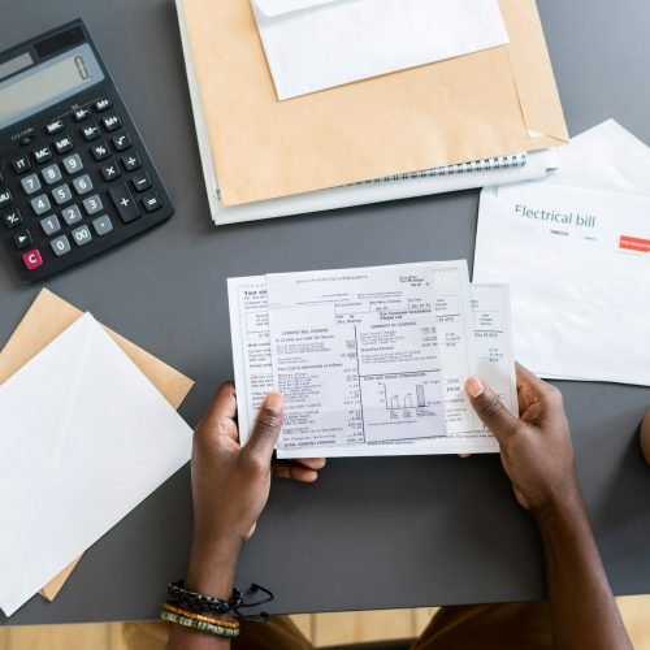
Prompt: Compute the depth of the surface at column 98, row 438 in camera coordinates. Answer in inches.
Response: I'd estimate 34.0 inches.

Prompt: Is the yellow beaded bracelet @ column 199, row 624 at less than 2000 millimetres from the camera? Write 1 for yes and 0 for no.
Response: 1

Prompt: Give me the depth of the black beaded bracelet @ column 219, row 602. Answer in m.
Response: The black beaded bracelet @ column 219, row 602 sits about 0.833 metres away.

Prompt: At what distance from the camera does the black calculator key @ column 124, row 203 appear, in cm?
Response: Maybe 87.5 centimetres.

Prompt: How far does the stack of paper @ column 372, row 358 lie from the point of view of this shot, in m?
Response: I'd say 0.819 metres.

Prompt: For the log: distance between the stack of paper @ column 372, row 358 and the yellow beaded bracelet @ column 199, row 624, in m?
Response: About 0.250 metres apart.

